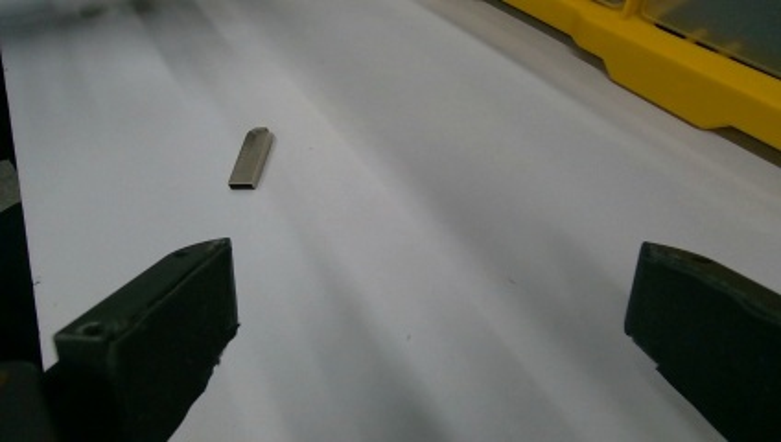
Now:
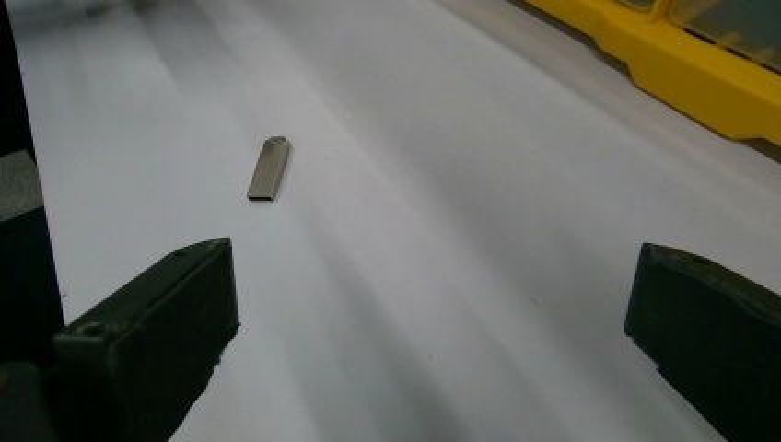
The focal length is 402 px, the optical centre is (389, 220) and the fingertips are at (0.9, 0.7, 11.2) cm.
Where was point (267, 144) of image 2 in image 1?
[249, 135]
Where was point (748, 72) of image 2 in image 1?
[718, 64]
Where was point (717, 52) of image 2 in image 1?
[688, 46]
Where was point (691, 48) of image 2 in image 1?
[663, 42]
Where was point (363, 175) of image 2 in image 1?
[346, 165]
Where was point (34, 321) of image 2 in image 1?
[15, 317]
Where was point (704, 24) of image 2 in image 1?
[674, 20]
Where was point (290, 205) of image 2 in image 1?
[272, 193]
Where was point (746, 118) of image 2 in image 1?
[717, 108]
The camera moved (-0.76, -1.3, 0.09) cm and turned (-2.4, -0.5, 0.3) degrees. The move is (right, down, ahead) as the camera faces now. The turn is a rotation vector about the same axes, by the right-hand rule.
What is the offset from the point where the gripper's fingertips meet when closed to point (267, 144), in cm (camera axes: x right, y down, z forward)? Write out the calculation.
In image 1: (249, 135)
Lens distortion: small
Corrected for the turn = (249, 135) rotated by (2.4, 0.5, -0.3) degrees = (251, 118)
Shift in y = 118 - 144 = -26 px
Pixels from centre = 118 - 220 = -102 px
Depth = (focal length * move down - pixels from centre * move ahead) / shift = (402 * (-1.3) - (-102) * 0.09) / (-26) = (-522.6 - (-9.18)) / (-26) = -513.42 / (-26) = 19.7 cm
Right of the camera = (x - centre x) * depth / focal length = (267 - 389) * 19.7 / 402 = -6.0 cm
Down from the camera = (y - centre y) * depth / focal length = (144 - 220) * 19.7 / 402 = -3.7 cm
From the fingertips = (right, down, depth) - fingertips = (-6.0, -3.7, 19.7) - (0.9, 0.7, 11.2) = (-6.9, -4.4, 8.5) cm
Between the fingers? no
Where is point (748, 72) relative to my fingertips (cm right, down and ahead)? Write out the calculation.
In image 1: (718, 64)
Lens distortion: small
Corrected for the turn = (718, 64) rotated by (2.4, 0.5, -0.3) degrees = (729, 41)
Shift in y = 41 - 72 = -31 px
Pixels from centre = 41 - 220 = -179 px
Depth = (focal length * move down - pixels from centre * move ahead) / shift = (402 * (-1.3) - (-179) * 0.09) / (-31) = (-522.6 - (-16.11)) / (-31) = -506.49 / (-31) = 16.3 cm
Right of the camera ~ 14.7 cm
Down from the camera ~ -6.1 cm
From the fingertips = (right, down, depth) - fingertips = (14.7, -6.1, 16.3) - (0.9, 0.7, 11.2) = (13.8, -6.8, 5.1) cm
Between the fingers? no
